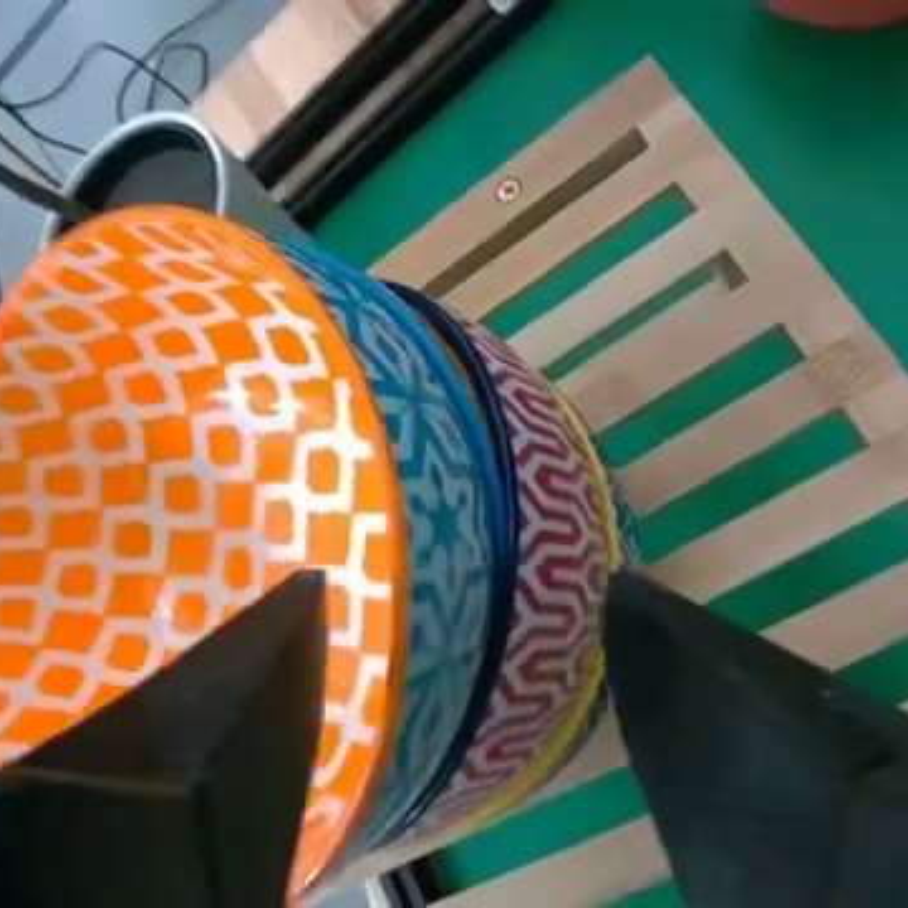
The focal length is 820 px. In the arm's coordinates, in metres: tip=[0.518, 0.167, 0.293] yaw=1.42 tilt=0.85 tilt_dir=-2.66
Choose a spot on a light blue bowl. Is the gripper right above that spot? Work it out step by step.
Light blue bowl: at (422, 392)
Going straight down, the gripper lands at: (589, 629)
Offset right in the image: about -0.008 m
Offset up in the image: about 0.033 m
Image right, in the arm's axes = (cos(yaw), sin(yaw)) = (cos(1.42), sin(1.42)) = (0.150, 0.989)
Image up, in the arm's axes = (-sin(yaw), cos(yaw)) = (-0.989, 0.150)
Move = offset right * image right + offset up * image up = -0.008 * (0.150, 0.989) + 0.033 * (-0.989, 0.150) = (-0.034, -0.003) m
New position = tip + move = (0.518, 0.167) + (-0.034, -0.003) = (0.484, 0.164) m
Distance to move = sqrt((-0.034)^2 + (-0.003)^2) = 0.034 m
Lined up (within 0.02 m)? 0.034 >= 0.02, so no
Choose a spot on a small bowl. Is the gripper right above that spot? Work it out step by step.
Small bowl: at (563, 543)
Going straight down, the gripper lands at: (589, 629)
Offset right in the image: about -0.002 m
Offset up in the image: about 0.016 m
Image right, in the arm's axes = (cos(yaw), sin(yaw)) = (cos(1.42), sin(1.42)) = (0.150, 0.989)
Image up, in the arm's axes = (-sin(yaw), cos(yaw)) = (-0.989, 0.150)
Move = offset right * image right + offset up * image up = -0.002 * (0.150, 0.989) + 0.016 * (-0.989, 0.150) = (-0.016, 0.000) m
New position = tip + move = (0.518, 0.167) + (-0.016, 0.000) = (0.502, 0.167) m
Distance to move = sqrt((-0.016)^2 + 0.000^2) = 0.016 m
Lined up (within 0.02 m)? 0.016 < 0.02, so yes
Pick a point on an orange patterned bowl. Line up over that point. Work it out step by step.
Orange patterned bowl: at (170, 470)
Going straight down, the gripper lands at: (589, 629)
Offset right in the image: about -0.089 m
Offset up in the image: about 0.039 m
Image right, in the arm's axes = (cos(yaw), sin(yaw)) = (cos(1.42), sin(1.42)) = (0.150, 0.989)
Image up, in the arm's axes = (-sin(yaw), cos(yaw)) = (-0.989, 0.150)
Move = offset right * image right + offset up * image up = -0.089 * (0.150, 0.989) + 0.039 * (-0.989, 0.150) = (-0.052, -0.082) m
New position = tip + move = (0.518, 0.167) + (-0.052, -0.082) = (0.466, 0.085) m
Distance to move = sqrt((-0.052)^2 + (-0.082)^2) = 0.097 m
Lined up already (within 0.02 m)? 0.097 >= 0.02, so no
